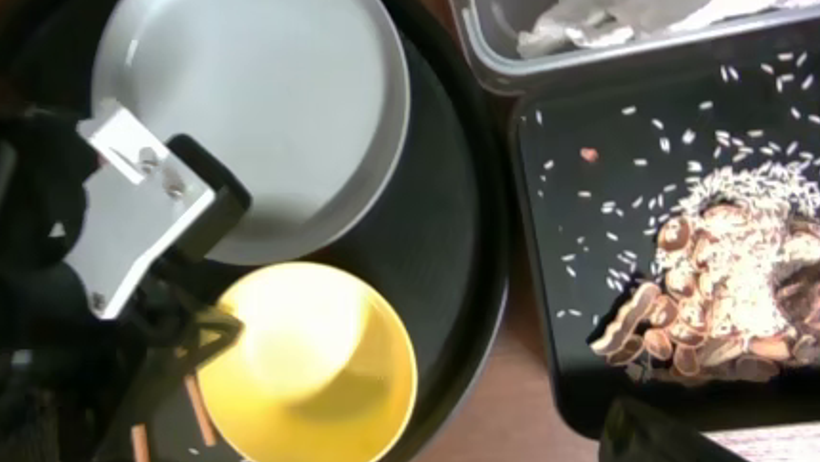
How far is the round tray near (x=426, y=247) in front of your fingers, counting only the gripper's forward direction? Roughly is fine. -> About 0.24 m.
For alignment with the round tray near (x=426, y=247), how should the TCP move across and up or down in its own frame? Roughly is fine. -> Right 0.06 m; down 0.10 m.
